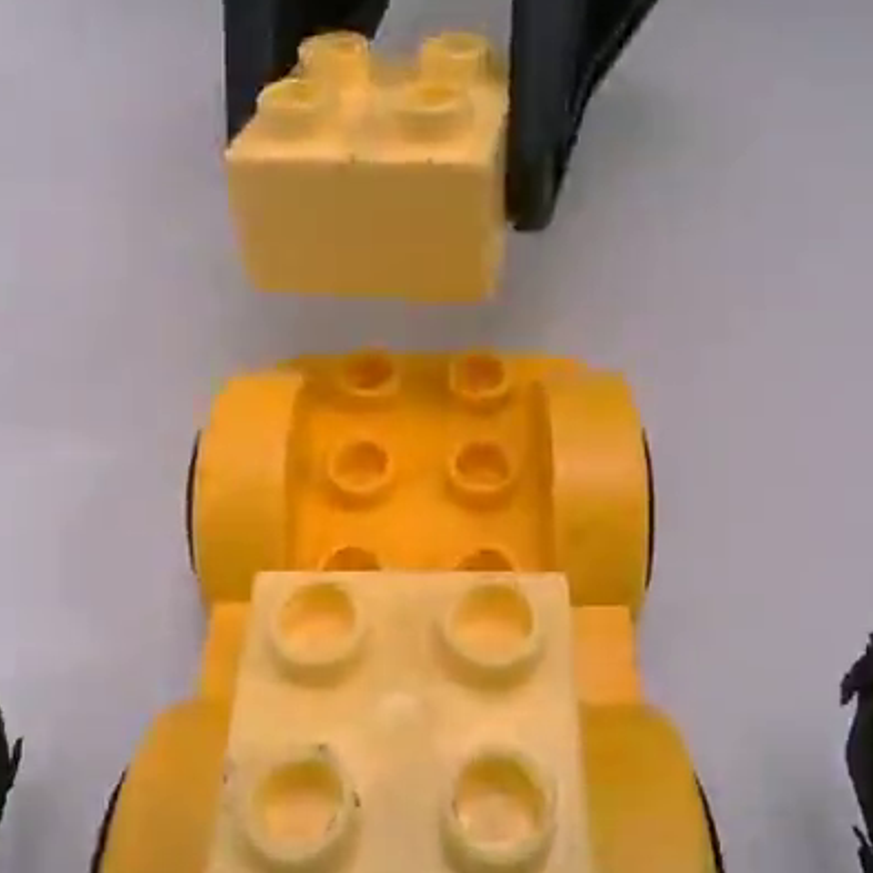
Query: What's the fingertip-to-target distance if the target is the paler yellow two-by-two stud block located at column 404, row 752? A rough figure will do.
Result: 2 cm.
